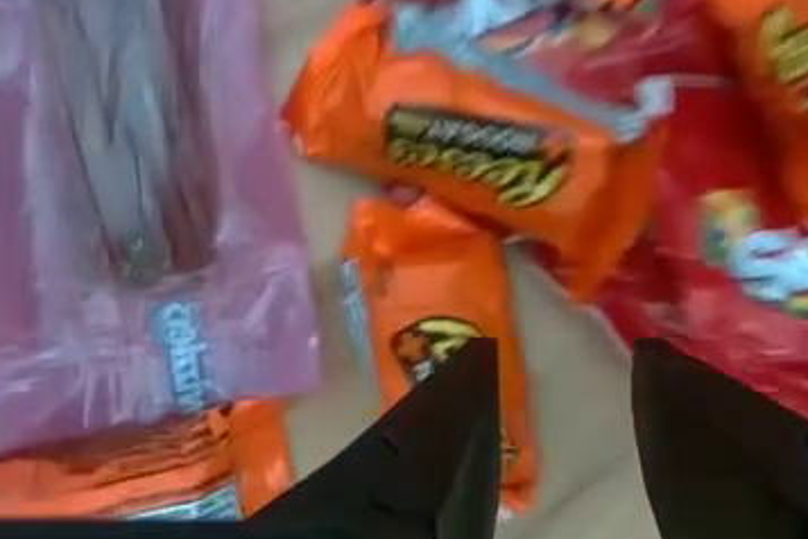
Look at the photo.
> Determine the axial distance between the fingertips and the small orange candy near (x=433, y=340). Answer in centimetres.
approx. 2.5 cm
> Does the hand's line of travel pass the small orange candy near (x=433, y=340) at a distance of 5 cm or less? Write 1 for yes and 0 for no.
1
